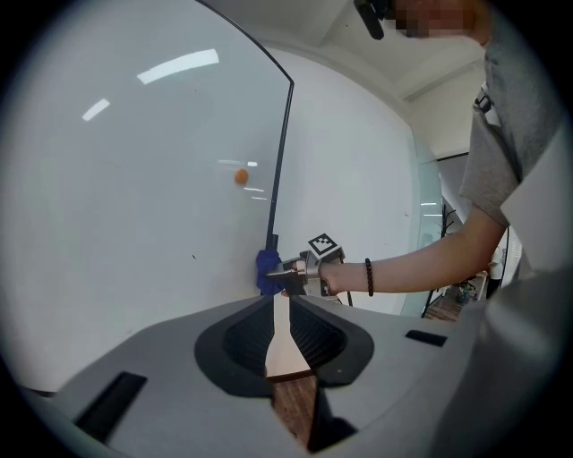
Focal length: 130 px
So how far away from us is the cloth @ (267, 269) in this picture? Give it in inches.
13.2 in
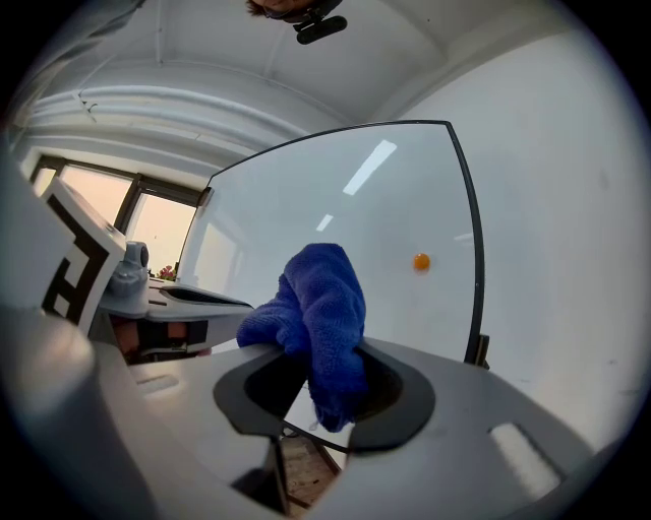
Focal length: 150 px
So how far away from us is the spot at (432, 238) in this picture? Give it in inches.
10.4 in
